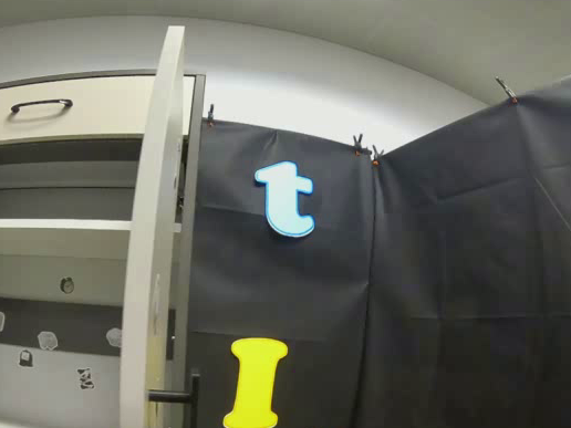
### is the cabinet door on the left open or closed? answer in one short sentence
the cabinet door is open.

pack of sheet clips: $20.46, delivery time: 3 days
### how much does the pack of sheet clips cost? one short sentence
the pack of sheet clips costs $20.46.

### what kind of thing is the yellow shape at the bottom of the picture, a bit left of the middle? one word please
letter

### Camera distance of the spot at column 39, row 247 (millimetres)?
497 mm

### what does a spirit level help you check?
whether a surface is level

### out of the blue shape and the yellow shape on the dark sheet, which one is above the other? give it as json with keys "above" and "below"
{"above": "blue shape", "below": "yellow shape"}

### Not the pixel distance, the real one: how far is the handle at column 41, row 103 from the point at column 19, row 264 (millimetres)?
386 mm

